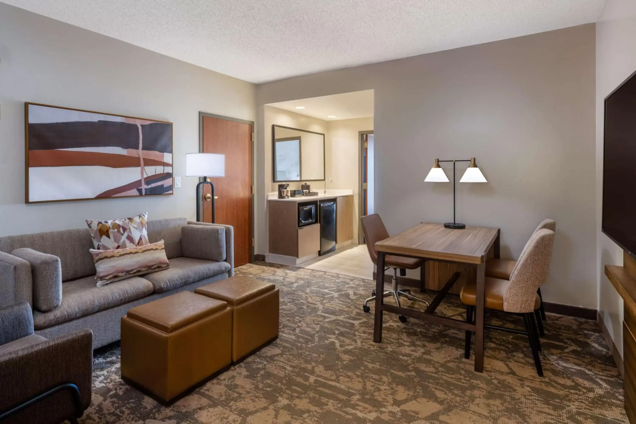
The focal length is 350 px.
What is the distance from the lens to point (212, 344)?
2125 millimetres

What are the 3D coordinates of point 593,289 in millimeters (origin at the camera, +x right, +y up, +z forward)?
(2455, -693, 3148)

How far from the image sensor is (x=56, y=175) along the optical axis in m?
3.02

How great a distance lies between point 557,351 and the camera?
250 centimetres

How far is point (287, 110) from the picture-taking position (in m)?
5.52

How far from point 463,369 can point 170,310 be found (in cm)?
187

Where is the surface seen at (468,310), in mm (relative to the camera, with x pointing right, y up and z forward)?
(1094, -712, 2570)

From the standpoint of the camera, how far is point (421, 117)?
3.86 meters

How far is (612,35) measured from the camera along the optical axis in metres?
2.50

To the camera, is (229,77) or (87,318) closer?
(87,318)

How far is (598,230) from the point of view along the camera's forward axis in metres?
2.98

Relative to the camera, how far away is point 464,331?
9.30ft

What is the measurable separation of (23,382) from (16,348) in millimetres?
515

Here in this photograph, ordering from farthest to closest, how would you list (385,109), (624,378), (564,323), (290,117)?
(290,117), (385,109), (564,323), (624,378)

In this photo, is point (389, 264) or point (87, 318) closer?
point (87, 318)

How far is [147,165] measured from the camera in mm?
3740

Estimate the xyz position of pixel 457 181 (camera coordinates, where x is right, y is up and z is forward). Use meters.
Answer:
(1.46, 0.32, 3.70)

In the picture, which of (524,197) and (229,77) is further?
(229,77)

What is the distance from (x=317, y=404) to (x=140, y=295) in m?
1.60

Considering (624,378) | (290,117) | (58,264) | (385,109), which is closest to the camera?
(624,378)

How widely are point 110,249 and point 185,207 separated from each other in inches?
57.1

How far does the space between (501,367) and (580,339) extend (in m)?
0.92

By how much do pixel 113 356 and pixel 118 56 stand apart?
2755 mm
